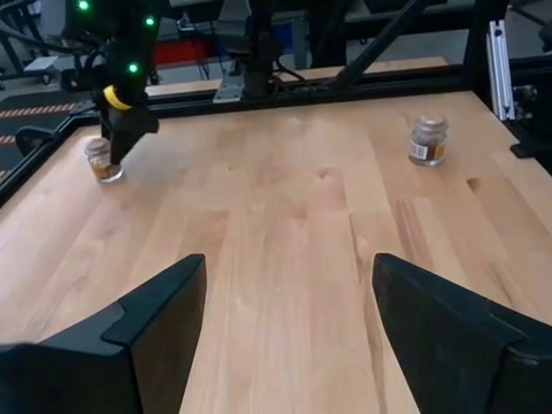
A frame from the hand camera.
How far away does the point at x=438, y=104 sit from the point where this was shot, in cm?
Approximately 62.1 cm.

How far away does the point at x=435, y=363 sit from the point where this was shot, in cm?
Approximately 7.8 cm.

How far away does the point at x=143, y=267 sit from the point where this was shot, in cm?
Approximately 39.3 cm.

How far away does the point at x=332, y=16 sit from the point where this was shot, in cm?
Approximately 86.1 cm.

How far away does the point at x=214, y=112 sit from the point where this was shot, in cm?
Approximately 68.9 cm.

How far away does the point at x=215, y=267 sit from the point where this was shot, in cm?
Approximately 38.4 cm.

